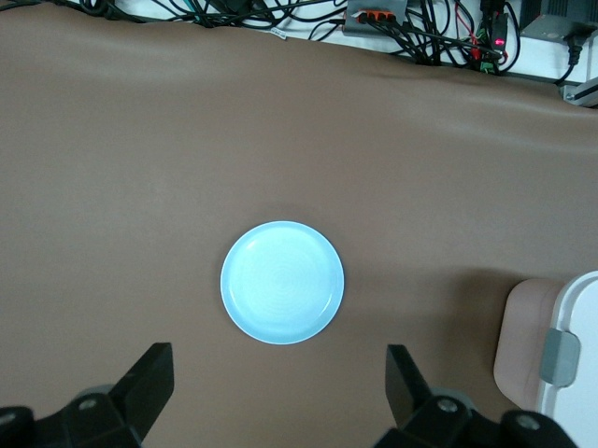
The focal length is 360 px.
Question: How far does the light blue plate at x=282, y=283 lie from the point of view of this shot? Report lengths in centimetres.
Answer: 56.1

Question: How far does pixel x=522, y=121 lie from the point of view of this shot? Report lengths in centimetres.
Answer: 60.9

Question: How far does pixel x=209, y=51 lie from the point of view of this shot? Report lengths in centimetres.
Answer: 57.2

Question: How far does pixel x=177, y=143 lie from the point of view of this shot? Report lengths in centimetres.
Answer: 56.2

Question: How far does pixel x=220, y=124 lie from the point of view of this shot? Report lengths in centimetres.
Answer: 56.9

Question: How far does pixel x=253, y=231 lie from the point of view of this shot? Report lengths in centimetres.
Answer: 55.0

